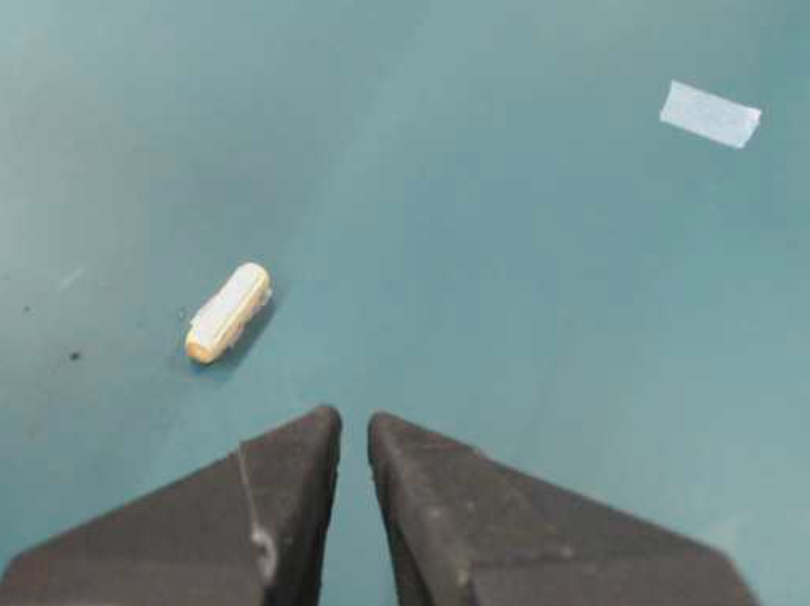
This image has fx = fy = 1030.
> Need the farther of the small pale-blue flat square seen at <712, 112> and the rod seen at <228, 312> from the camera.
The small pale-blue flat square
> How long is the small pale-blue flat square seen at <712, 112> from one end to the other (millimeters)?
~28 millimeters
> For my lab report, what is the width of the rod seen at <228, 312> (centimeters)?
~1 centimeter
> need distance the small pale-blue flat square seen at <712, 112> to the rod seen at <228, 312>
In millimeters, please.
~168 millimeters
